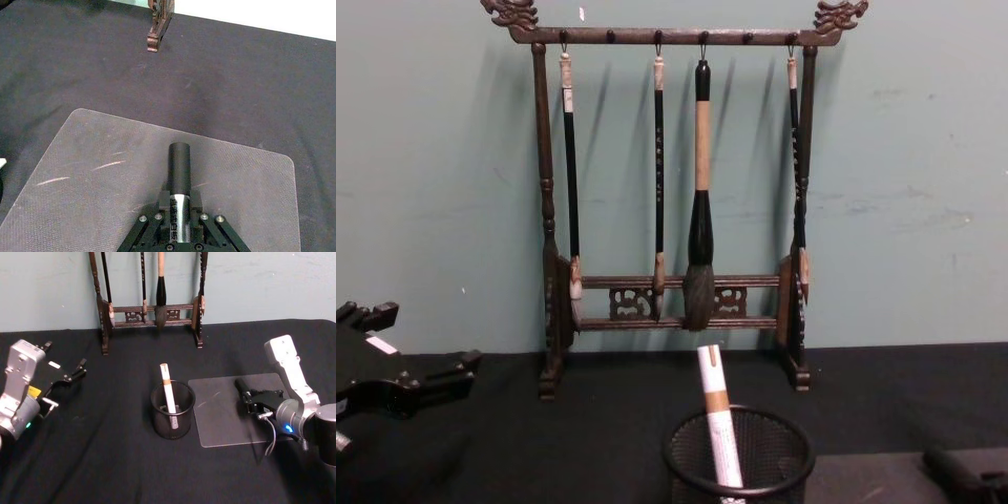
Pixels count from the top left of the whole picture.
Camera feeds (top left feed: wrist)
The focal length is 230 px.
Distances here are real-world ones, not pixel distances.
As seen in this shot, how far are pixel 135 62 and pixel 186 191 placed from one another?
188 mm

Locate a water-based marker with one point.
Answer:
[179, 166]

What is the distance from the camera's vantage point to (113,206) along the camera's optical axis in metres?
0.184

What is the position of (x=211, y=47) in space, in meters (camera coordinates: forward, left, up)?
(0.303, -0.059, 0.107)

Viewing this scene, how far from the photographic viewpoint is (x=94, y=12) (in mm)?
341

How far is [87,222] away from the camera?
0.580 feet

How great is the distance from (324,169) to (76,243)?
0.744 ft

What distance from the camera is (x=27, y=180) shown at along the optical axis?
0.647ft

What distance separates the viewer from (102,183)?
0.639 feet

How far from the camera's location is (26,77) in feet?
0.869

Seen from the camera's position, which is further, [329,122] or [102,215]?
[329,122]

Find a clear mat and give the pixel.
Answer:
(97, 178)

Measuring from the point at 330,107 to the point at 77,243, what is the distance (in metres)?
0.286

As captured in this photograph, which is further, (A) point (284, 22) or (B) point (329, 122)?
(A) point (284, 22)

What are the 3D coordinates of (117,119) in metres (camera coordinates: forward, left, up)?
(0.233, 0.052, 0.006)

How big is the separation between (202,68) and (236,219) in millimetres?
177

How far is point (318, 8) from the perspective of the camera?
28.6 cm

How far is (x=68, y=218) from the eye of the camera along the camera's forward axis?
0.584 ft
